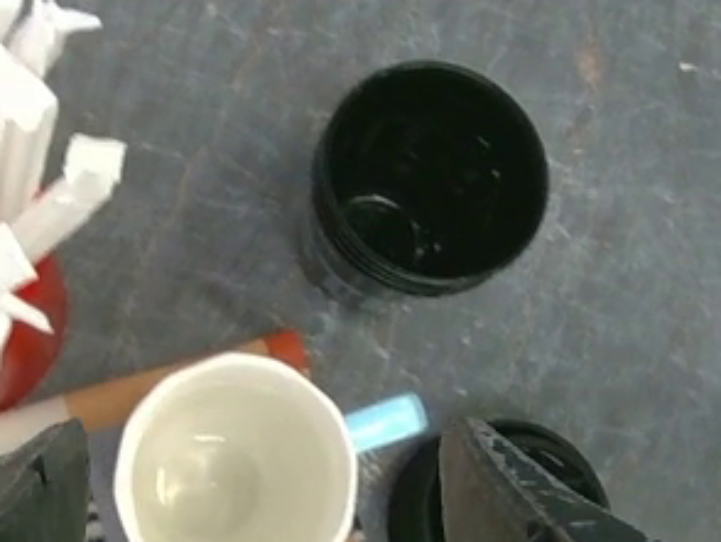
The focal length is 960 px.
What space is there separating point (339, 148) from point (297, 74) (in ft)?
0.35

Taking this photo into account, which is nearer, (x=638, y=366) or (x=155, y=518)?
(x=155, y=518)

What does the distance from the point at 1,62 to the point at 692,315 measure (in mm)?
379

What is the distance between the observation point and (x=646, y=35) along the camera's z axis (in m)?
0.54

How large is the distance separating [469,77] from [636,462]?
0.21 metres

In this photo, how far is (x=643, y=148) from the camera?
524 mm

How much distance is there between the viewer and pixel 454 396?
464 mm

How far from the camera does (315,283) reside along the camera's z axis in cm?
45.2

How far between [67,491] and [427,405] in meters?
0.34

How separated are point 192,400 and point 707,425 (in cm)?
27.8

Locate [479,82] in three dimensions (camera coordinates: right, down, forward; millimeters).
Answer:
(45, -73, 381)

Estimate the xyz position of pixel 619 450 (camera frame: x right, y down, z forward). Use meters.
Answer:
(0.125, 0.088, 0.477)

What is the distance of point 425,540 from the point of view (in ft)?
1.35

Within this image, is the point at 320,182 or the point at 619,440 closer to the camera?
the point at 320,182

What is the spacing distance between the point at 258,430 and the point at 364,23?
234 mm

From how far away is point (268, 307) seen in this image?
0.45 meters

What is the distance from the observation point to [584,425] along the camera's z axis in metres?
0.48

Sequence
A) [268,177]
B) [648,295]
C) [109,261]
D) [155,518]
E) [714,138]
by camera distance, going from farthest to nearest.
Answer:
1. [714,138]
2. [648,295]
3. [268,177]
4. [109,261]
5. [155,518]

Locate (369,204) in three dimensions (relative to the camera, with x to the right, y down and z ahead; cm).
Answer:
(0.3, -3.1, 45.5)

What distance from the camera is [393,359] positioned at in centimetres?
46.1

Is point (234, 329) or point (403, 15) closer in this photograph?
point (234, 329)

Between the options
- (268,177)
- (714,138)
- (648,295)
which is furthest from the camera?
(714,138)

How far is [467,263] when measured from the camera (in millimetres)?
401
